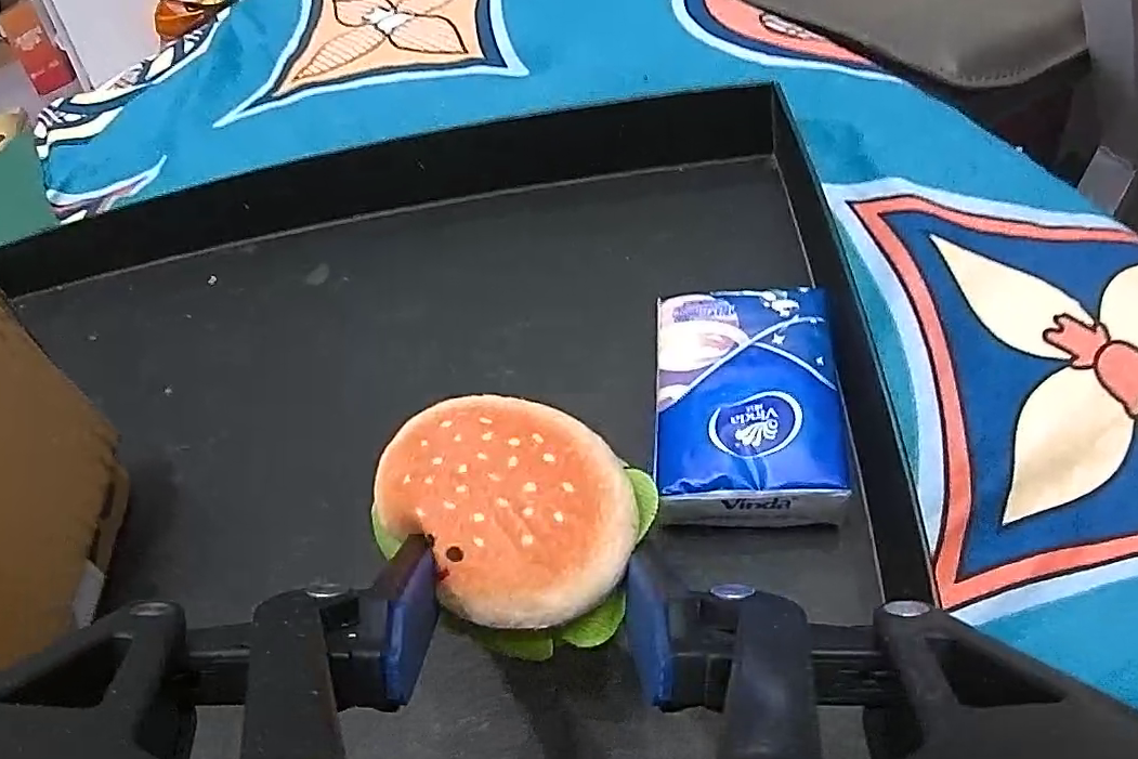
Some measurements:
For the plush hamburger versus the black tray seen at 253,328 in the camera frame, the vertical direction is down.
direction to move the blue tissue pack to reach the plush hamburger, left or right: left
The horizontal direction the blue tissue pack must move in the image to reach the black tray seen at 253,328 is left.
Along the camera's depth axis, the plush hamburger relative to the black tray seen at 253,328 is closer.
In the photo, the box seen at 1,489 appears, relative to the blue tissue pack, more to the left.
